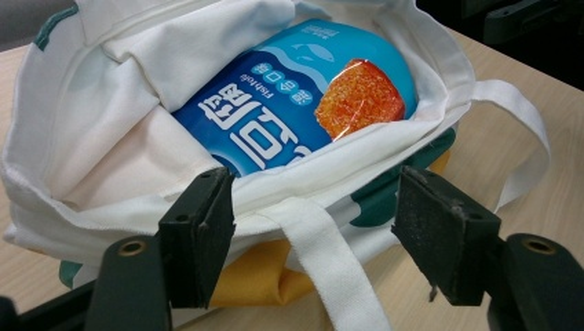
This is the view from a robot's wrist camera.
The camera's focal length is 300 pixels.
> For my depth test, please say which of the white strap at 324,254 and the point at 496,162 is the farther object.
The point at 496,162.
